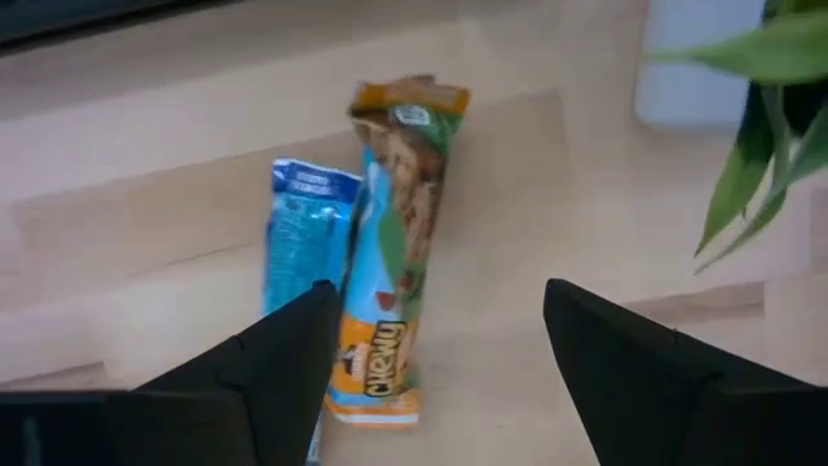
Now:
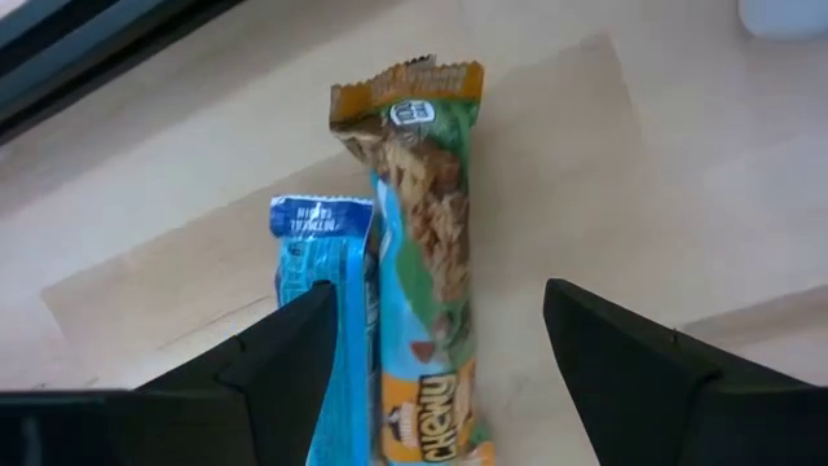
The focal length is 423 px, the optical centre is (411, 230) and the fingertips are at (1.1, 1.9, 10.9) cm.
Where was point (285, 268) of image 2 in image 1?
[279, 218]
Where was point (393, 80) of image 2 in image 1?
[403, 88]
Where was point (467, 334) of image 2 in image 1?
[419, 295]
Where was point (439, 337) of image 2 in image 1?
[400, 292]
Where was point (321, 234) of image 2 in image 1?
[316, 196]
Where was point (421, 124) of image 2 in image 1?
[419, 126]
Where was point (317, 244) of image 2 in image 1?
[312, 203]
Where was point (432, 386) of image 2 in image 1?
[386, 331]
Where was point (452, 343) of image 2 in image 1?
[410, 299]
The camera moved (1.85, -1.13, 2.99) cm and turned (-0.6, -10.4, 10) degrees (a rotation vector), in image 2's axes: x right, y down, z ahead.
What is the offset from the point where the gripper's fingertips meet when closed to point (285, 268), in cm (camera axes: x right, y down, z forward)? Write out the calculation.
Match in image 1: (279, 218)
Lens distortion: small
With the camera's turn undone = (279, 218) rotated by (0.6, 10.4, -10) degrees = (359, 230)
Shift in x = 359 - 285 = 74 px
Pixels from centre = 359 - 411 = -52 px
Depth = (focal length × move right - pixels from centre × move ahead) / shift = (423 × 1.85 - (-52) × 2.99) / 74 = (782.55 - (-155.48)) / 74 = 938.03 / 74 = 12.7 cm
Right of the camera = (x - centre x) × depth / focal length = (285 - 411) × 12.7 / 423 = -3.8 cm
Down from the camera = (y - centre y) × depth / focal length = (268 - 230) × 12.7 / 423 = 1.1 cm
Offset = (right, down, depth) - fingertips = (-3.8, 1.1, 12.7) - (1.1, 1.9, 10.9) = (-4.9, -0.8, 1.8) cm
Between the fingers? no
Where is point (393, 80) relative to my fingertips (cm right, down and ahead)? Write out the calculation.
Match in image 1: (403, 88)
Lens distortion: small
With the camera's turn undone = (403, 88) rotated by (0.6, 10.4, -10) degrees = (455, 79)
Shift in x = 455 - 393 = 62 px
Pixels from centre = 455 - 411 = 44 px
Depth = (focal length × move right - pixels from centre × move ahead) / shift = (423 × 1.85 - 44 × 2.99) / 62 = (782.55 - 131.56) / 62 = 650.99 / 62 = 10.5 cm
Right of the camera = (x - centre x) × depth / focal length = (393 - 411) × 10.5 / 423 = -0.4 cm
Down from the camera = (y - centre y) × depth / focal length = (80 - 230) × 10.5 / 423 = -3.7 cm
Offset = (right, down, depth) - fingertips = (-0.4, -3.7, 10.5) - (1.1, 1.9, 10.9) = (-1.5, -5.6, -0.4) cm
Between the fingers? no
